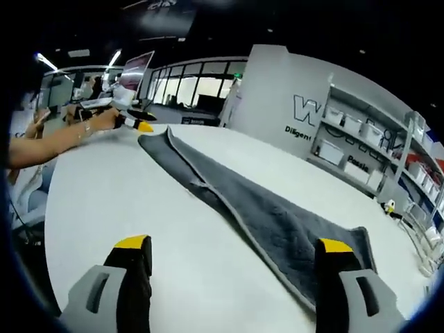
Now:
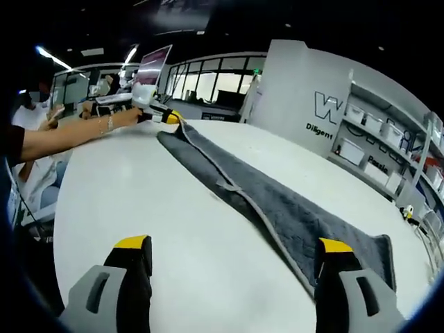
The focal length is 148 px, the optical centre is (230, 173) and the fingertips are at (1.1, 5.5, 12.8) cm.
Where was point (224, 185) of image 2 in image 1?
[198, 183]
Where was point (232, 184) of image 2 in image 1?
[204, 181]
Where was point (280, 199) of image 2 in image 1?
[250, 195]
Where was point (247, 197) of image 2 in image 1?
[218, 193]
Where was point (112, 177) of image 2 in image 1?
[97, 179]
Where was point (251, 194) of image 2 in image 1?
[222, 190]
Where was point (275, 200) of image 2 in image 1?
[245, 196]
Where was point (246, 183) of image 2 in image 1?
[219, 182]
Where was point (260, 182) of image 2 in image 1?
[231, 180]
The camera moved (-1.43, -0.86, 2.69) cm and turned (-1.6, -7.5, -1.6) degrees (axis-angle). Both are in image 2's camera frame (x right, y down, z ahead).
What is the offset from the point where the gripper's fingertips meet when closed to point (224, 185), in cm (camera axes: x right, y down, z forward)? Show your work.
In image 1: (198, 183)
Lens distortion: small
With the camera's turn undone = (198, 183) rotated by (1.6, 7.5, 1.6) degrees = (218, 178)
Parallax in y = 178 - 185 = -7 px, too small to triangulate
Depth by eye ≈ 26.3 cm
Right of the camera ≈ -1.0 cm
Down from the camera ≈ 2.3 cm
Offset = (right, down, depth) - fingertips = (-1.0, 2.3, 26.3) - (1.1, 5.5, 12.8) = (-2.1, -3.2, 13.5) cm
Would closing now pinch that exact spot? no
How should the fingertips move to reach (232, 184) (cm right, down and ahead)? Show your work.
In image 1: (204, 181)
Lens distortion: small
With the camera's turn undone = (204, 181) rotated by (1.6, 7.5, 1.6) degrees = (223, 176)
Parallax in x = 223 - 232 = -9 px, too small to triangulate
Depth by eye ≈ 26.9 cm
Right of the camera = (x - centre x) × depth / focal length = (232 - 230) × 26.9 / 148 = 0.4 cm
Down from the camera = (y - centre y) × depth / focal length = (184 - 173) × 26.9 / 148 = 2.0 cm
Offset = (right, down, depth) - fingertips = (0.4, 2.0, 26.9) - (1.1, 5.5, 12.8) = (-0.7, -3.5, 14.1) cm
Would closing now pinch that exact spot? no
